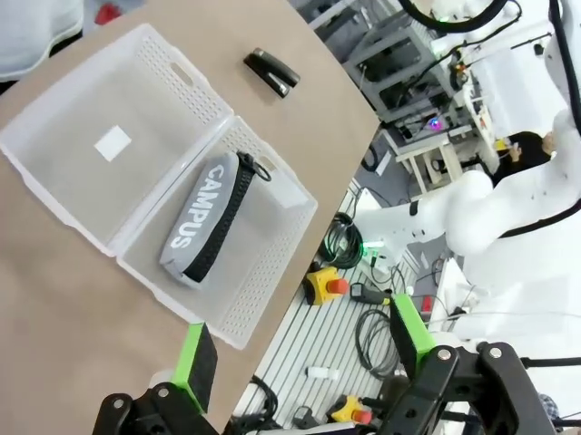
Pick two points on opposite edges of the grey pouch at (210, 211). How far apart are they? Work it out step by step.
Real span ≈ 20.5 cm
Opposite edges: (170, 273), (249, 154)
Span in pixels = sqrt((249 - 170)^2 + (273 - 154)^2) = 143 px
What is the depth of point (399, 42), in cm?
212.6
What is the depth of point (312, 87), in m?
0.75
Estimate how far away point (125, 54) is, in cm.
42.7
